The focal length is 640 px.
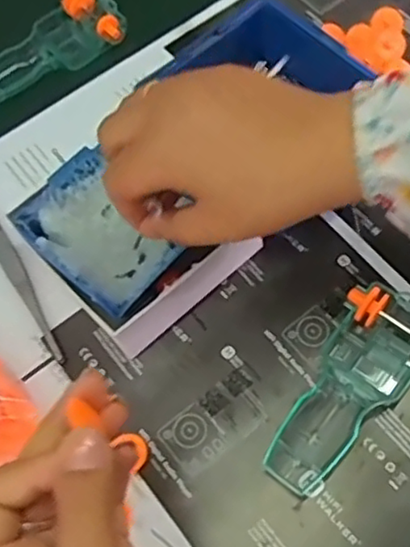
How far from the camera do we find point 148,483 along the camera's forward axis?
34.6 cm

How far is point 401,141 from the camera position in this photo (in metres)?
0.267

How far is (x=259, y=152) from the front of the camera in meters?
0.284

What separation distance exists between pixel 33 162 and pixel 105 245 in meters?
0.099

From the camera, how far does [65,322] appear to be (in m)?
0.393

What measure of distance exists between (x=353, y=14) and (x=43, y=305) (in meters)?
0.311

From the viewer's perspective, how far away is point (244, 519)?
331 millimetres

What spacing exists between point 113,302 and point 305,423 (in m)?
0.125

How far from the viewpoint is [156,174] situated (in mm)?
297

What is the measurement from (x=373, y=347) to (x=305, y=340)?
3.9cm

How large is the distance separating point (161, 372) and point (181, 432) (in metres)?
0.038

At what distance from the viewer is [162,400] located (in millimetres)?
365

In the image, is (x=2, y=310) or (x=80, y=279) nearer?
(x=80, y=279)

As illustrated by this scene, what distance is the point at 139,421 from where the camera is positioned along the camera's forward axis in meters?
0.360

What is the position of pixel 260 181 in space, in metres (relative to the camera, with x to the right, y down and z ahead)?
(0.025, -0.041, 0.288)

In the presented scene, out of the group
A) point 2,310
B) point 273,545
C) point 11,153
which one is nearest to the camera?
point 273,545

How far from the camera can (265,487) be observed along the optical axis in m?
0.336

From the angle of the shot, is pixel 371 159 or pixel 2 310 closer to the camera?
pixel 371 159

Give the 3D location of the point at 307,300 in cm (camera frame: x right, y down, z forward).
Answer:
(6.2, 1.6, 38.2)

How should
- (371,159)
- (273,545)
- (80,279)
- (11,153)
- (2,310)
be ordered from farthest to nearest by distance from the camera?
(11,153), (2,310), (80,279), (273,545), (371,159)

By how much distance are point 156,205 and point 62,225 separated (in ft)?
0.295

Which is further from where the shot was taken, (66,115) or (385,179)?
(66,115)

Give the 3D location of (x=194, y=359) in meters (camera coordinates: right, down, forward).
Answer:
(-0.006, 0.050, 0.373)
